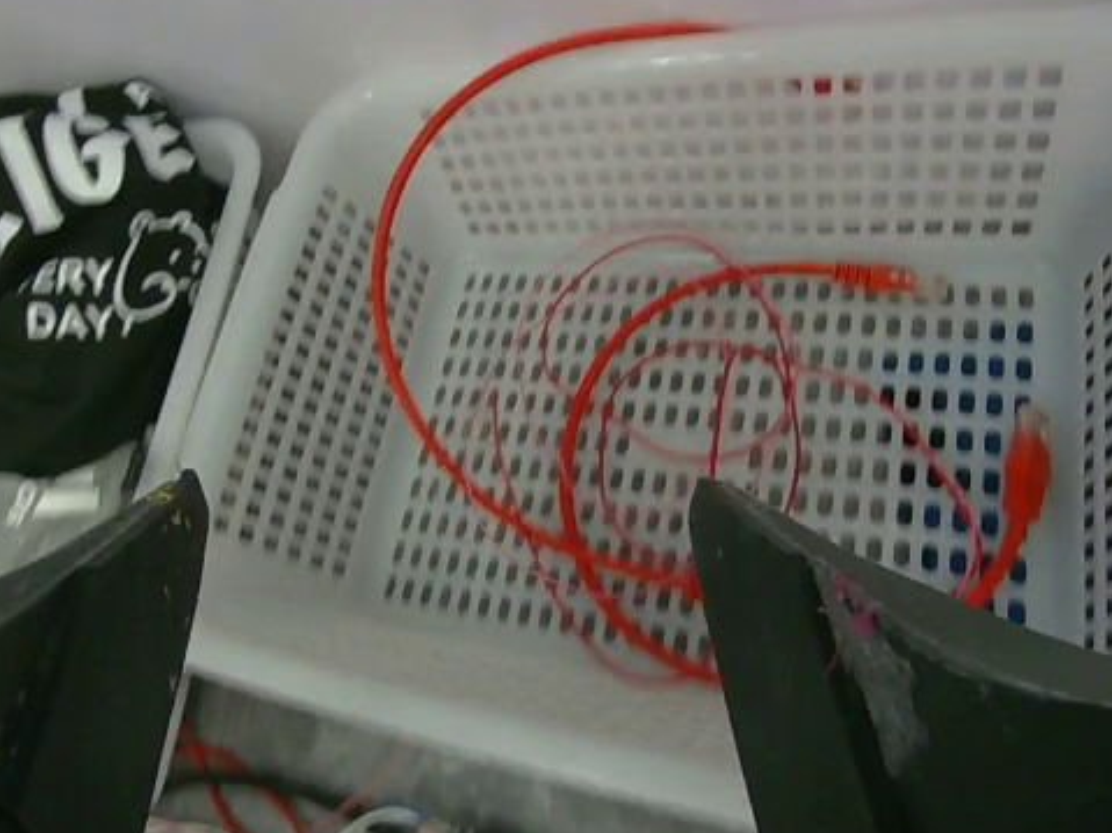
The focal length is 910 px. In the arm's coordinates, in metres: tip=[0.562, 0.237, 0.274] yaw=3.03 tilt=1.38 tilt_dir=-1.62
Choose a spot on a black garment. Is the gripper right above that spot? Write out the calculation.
Black garment: at (63, 212)
Going straight down, the gripper lands at: (656, 700)
Offset right in the image ≈ -0.206 m
Offset up in the image ≈ 0.191 m
Image right, in the arm's axes = (cos(yaw), sin(yaw)) = (cos(3.03), sin(3.03)) = (-0.994, 0.111)
Image up, in the arm's axes = (-sin(yaw), cos(yaw)) = (-0.111, -0.994)
Move = offset right * image right + offset up * image up = -0.206 * (-0.994, 0.111) + 0.191 * (-0.111, -0.994) = (0.184, -0.213) m
Target = tip + move = (0.562, 0.237) + (0.184, -0.213) = (0.746, 0.024) m
Distance to move = sqrt(0.184^2 + (-0.213)^2) = 0.281 m
Lined up (within 0.02 m)? 0.281 >= 0.02, so no
